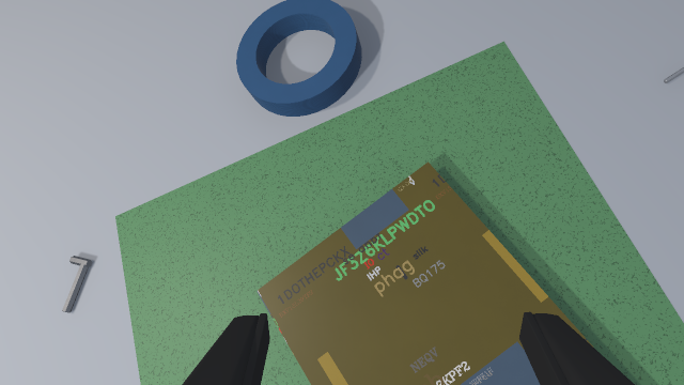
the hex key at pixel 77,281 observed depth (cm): 42.6
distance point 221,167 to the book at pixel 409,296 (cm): 20.9
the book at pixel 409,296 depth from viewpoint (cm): 34.3
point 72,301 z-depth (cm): 42.3
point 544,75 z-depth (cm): 39.0
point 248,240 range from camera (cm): 40.5
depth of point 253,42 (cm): 44.7
